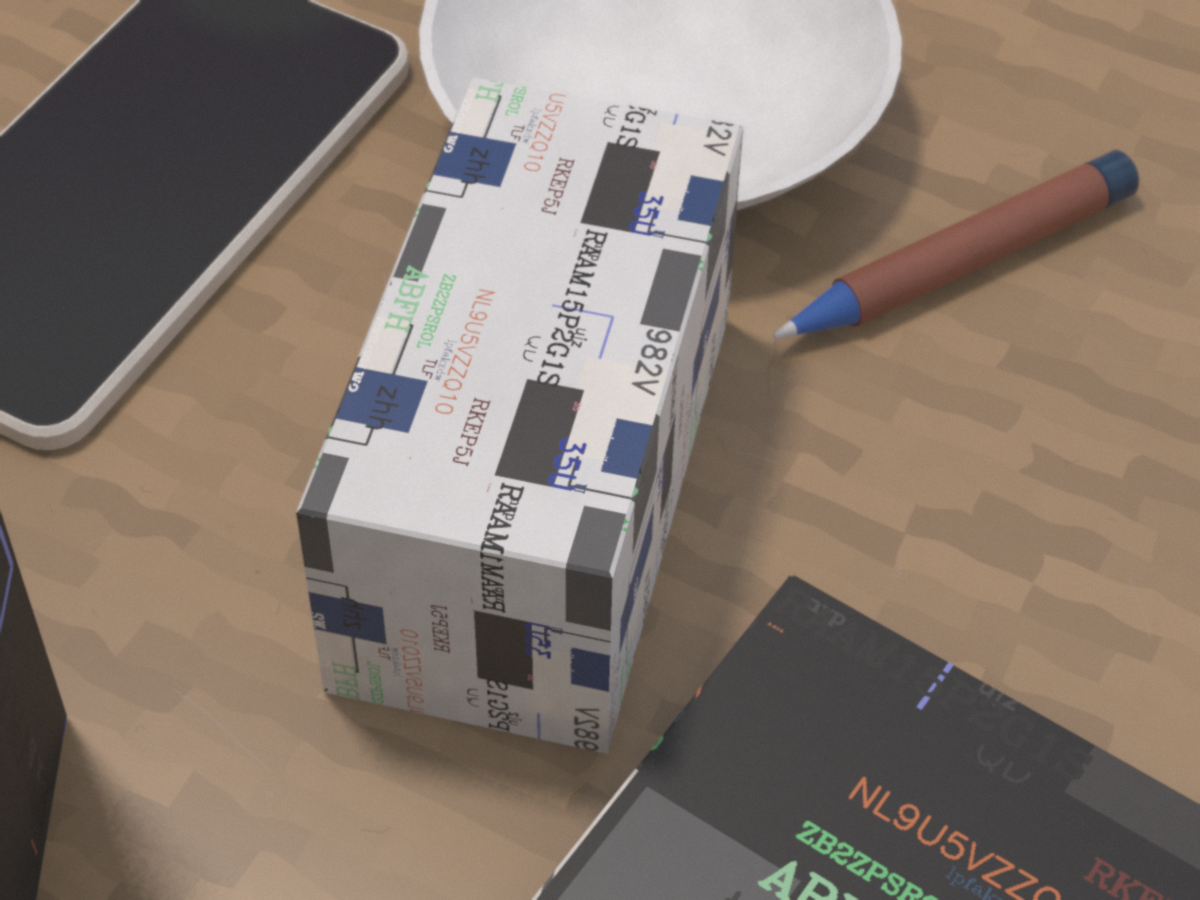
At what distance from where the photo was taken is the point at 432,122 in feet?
2.015

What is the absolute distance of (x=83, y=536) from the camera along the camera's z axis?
0.531m

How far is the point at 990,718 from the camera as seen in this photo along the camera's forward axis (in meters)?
0.486

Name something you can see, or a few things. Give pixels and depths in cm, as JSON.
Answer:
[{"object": "bowl", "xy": [689, 66], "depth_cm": 62.3}]

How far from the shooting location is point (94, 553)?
0.528 m

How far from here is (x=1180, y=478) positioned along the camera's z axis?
1.788 feet

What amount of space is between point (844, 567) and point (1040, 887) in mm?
95

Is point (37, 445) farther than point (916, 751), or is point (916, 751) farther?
point (37, 445)

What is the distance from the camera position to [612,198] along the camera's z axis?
1.656ft

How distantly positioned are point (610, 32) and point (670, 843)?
25.3 centimetres

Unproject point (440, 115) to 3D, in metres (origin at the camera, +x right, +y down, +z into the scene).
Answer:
(-0.042, -0.089, 0.616)

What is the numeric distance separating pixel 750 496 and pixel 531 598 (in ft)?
0.322

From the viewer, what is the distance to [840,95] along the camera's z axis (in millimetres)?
602

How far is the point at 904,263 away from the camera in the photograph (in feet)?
1.864

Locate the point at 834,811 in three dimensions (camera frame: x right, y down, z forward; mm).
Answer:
(48, 73, 472)

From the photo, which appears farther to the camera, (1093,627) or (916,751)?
(1093,627)

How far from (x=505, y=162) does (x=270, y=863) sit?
15.9 cm

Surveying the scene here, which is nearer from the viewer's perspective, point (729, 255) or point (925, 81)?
point (729, 255)
